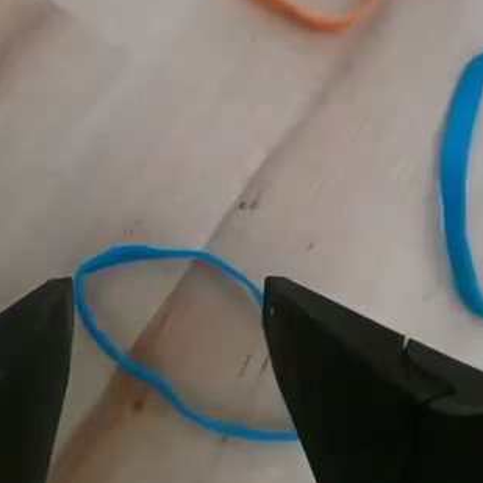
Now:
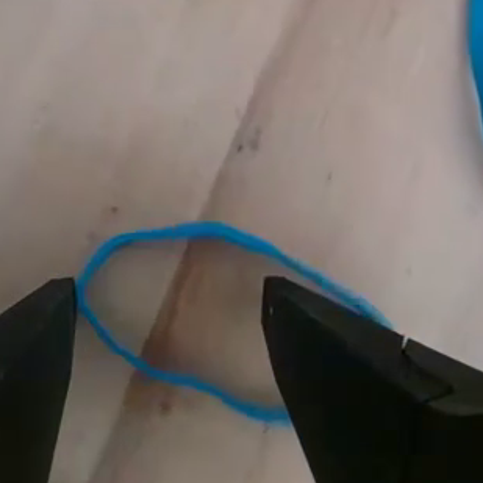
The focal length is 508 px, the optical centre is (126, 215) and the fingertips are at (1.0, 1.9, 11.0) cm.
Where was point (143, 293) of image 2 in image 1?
[140, 301]
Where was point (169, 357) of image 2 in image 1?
[153, 360]
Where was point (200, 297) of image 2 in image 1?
[188, 314]
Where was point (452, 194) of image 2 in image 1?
[412, 281]
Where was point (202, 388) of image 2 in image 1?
[172, 394]
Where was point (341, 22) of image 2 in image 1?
[339, 128]
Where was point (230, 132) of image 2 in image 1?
[236, 191]
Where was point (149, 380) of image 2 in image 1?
[130, 378]
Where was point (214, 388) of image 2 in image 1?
[183, 396]
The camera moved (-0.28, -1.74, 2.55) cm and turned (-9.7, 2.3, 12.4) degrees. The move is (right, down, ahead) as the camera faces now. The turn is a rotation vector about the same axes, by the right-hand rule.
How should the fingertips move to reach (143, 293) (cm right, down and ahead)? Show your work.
Match in image 1: (140, 301)
Lens distortion: small
Without the rotation = (140, 301) rotated by (9.7, -2.3, -12.4) degrees = (128, 212)
Disparity in y = 212 - 293 = -81 px
Pixels from centre = 212 - 215 = -3 px
Depth = (focal length × move down - pixels from centre × move ahead) / disparity = (508 × (-1.74) - (-3) × 2.55) / (-81) = (-883.92 - (-7.65)) / (-81) = -876.27 / (-81) = 10.8 cm
Right of the camera = (x - centre x) × depth / focal length = (143 - 126) × 10.8 / 508 = 0.4 cm
Down from the camera = (y - centre y) × depth / focal length = (293 - 215) × 10.8 / 508 = 1.7 cm
From the fingertips = (right, down, depth) - fingertips = (0.4, 1.7, 10.8) - (1.0, 1.9, 11.0) = (-0.6, -0.2, -0.2) cm
Would closing now pinch that exact spot? yes
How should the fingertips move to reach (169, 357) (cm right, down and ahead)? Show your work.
Match in image 1: (153, 360)
Lens distortion: small
Without the rotation = (153, 360) rotated by (9.7, -2.3, -12.4) degrees = (153, 264)
Disparity in y = 264 - 357 = -93 px
Pixels from centre = 264 - 215 = 49 px
Depth = (focal length × move down - pixels from centre × move ahead) / disparity = (508 × (-1.74) - 49 × 2.55) / (-93) = (-883.92 - 124.95) / (-93) = -1008.87 / (-93) = 10.8 cm
Right of the camera = (x - centre x) × depth / focal length = (169 - 126) × 10.8 / 508 = 0.9 cm
Down from the camera = (y - centre y) × depth / focal length = (357 - 215) × 10.8 / 508 = 3.0 cm
From the fingertips = (right, down, depth) - fingertips = (0.9, 3.0, 10.8) - (1.0, 1.9, 11.0) = (-0.1, 1.1, -0.2) cm
Would closing now pinch that exact spot? maybe
